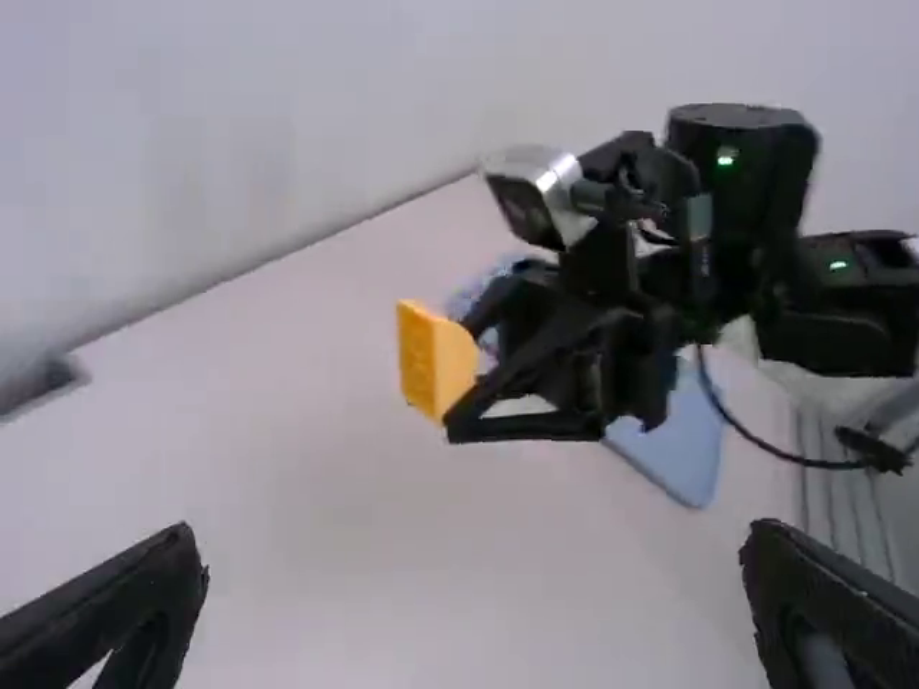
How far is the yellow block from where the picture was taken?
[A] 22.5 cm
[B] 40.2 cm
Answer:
[A]
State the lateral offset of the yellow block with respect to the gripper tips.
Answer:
left: 1.4 cm
